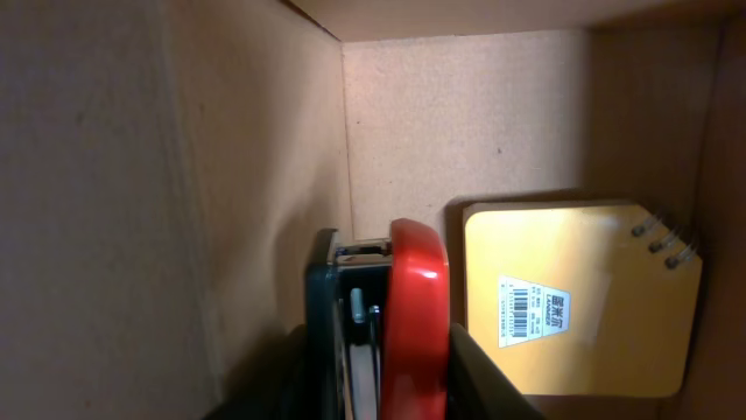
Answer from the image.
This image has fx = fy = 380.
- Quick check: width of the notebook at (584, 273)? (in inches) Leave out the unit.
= 3.1
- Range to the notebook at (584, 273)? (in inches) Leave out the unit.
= 5.4
